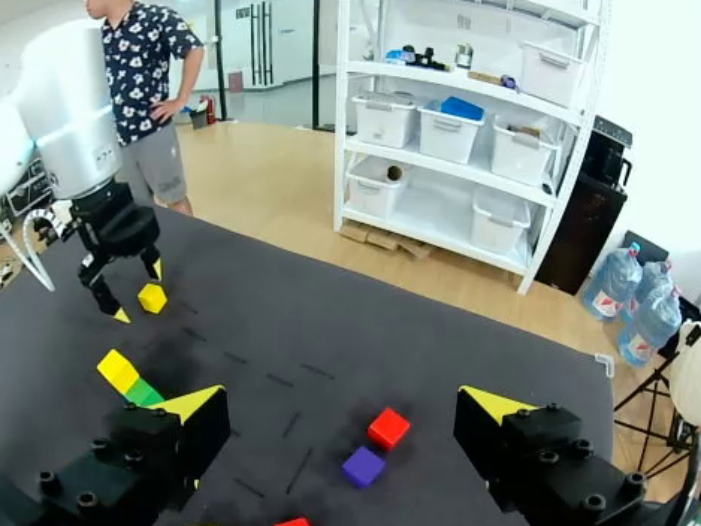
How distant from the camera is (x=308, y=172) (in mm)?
2426

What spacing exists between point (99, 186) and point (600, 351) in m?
1.851

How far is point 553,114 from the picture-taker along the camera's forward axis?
0.968 meters

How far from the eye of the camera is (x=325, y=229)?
1.853 m

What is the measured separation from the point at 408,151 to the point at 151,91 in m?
1.133

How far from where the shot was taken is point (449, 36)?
1.321 m

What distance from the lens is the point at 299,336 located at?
400mm

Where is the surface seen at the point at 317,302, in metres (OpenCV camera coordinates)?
(-0.047, 0.056, 0.449)

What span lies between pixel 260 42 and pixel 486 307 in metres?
3.495

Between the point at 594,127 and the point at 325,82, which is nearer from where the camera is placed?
the point at 594,127

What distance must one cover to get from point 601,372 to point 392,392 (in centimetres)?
33.6

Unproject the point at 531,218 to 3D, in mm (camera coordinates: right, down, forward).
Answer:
(1005, -259, 1550)

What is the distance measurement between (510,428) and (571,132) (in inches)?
70.21

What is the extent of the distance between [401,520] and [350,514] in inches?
1.97

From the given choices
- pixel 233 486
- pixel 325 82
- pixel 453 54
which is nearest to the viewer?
pixel 233 486

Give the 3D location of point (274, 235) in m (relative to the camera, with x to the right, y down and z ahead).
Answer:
(-0.440, -0.162, 1.793)

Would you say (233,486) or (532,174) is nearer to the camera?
(233,486)

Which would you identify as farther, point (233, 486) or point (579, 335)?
point (579, 335)

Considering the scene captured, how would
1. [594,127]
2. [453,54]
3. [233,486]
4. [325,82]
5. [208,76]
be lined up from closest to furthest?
1. [233,486]
2. [594,127]
3. [453,54]
4. [325,82]
5. [208,76]

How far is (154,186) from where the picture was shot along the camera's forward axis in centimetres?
113.4

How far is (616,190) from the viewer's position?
3.526 feet

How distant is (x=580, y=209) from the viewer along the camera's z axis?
1226mm

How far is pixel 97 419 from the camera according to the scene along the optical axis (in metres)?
0.268
